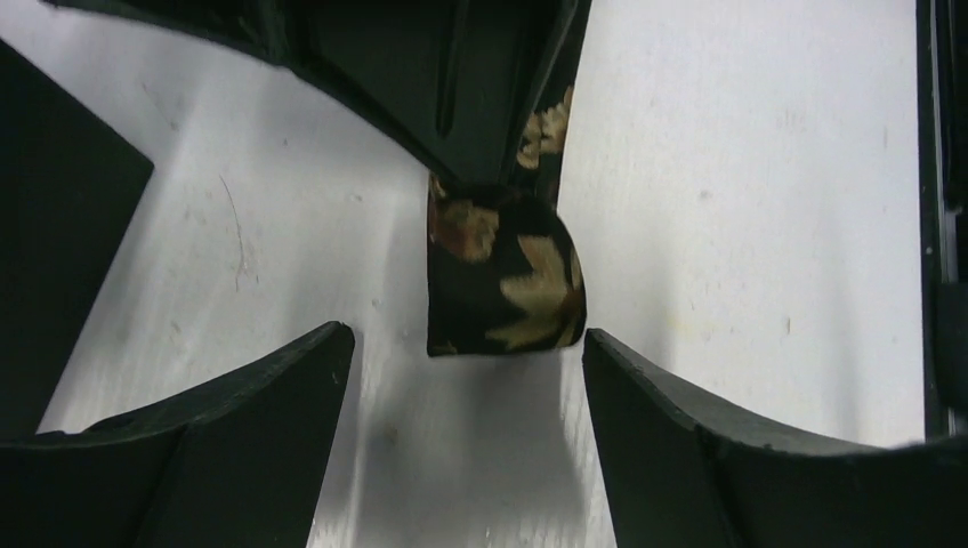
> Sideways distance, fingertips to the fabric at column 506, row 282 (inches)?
That's 0.4 in to the right.
